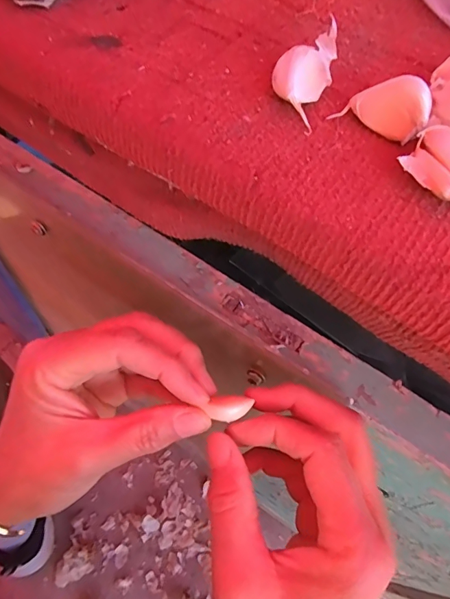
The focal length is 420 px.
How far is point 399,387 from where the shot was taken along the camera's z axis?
0.25 metres

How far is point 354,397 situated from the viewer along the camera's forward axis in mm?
240

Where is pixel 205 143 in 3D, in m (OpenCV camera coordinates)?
(-0.008, -0.064, 0.175)

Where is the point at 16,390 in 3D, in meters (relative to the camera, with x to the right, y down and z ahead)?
(-0.101, 0.044, 0.206)

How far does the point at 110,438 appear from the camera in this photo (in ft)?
0.66

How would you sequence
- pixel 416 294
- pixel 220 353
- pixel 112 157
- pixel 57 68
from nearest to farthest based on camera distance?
pixel 416 294 → pixel 57 68 → pixel 112 157 → pixel 220 353

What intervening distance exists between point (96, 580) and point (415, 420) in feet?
2.27

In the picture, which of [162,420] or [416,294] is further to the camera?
[162,420]

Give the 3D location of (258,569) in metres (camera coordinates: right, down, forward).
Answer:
(0.014, 0.111, 0.174)

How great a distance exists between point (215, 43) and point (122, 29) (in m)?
0.05

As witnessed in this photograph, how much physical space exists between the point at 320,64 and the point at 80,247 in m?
0.19

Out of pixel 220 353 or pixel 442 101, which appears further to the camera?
pixel 220 353

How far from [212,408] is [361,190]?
0.12 m

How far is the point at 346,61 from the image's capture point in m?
0.20

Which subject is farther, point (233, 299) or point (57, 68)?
point (233, 299)

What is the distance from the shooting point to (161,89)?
186 mm

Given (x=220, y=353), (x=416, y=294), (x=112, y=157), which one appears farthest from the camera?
(x=220, y=353)

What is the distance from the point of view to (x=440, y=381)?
53.5cm

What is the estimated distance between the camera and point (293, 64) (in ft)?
0.57

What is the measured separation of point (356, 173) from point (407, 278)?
1.86 inches

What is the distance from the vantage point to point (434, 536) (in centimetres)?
35.2

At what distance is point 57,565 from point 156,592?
171mm

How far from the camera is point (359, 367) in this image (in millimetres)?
249
